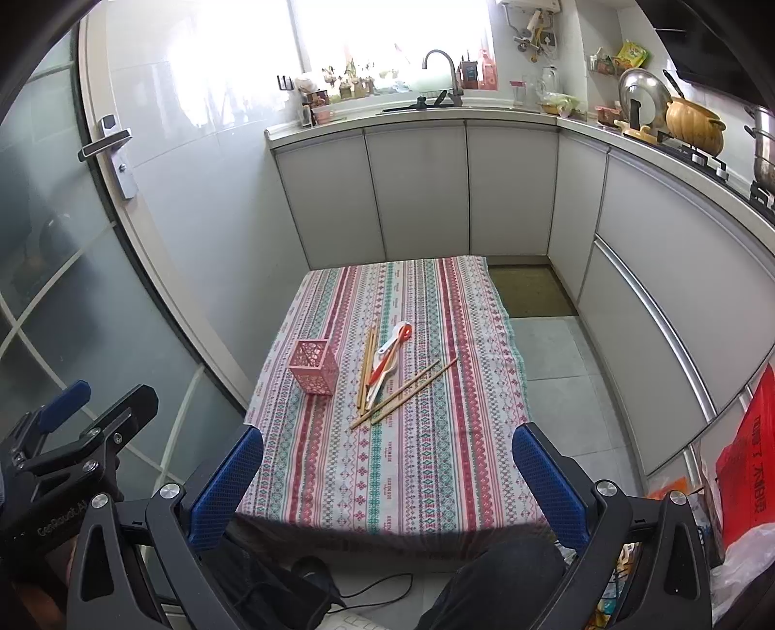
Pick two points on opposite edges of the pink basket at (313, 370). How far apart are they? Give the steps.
Actual size: about 12.0 cm
Opposite edges: (313, 339), (313, 394)
Apparent size = 394 - 339 = 55 px
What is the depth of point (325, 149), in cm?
104.3
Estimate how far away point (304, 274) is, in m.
1.437
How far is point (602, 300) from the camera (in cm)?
84.3
